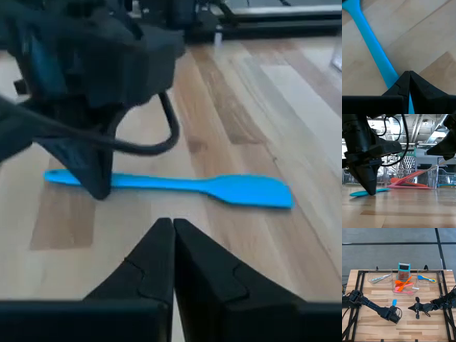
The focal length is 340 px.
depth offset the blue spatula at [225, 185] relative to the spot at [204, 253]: 21.8 centimeters
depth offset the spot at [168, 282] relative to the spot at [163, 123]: -30.7 centimeters
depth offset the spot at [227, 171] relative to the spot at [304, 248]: 6.4 centimeters
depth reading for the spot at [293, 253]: 24.6 centimeters
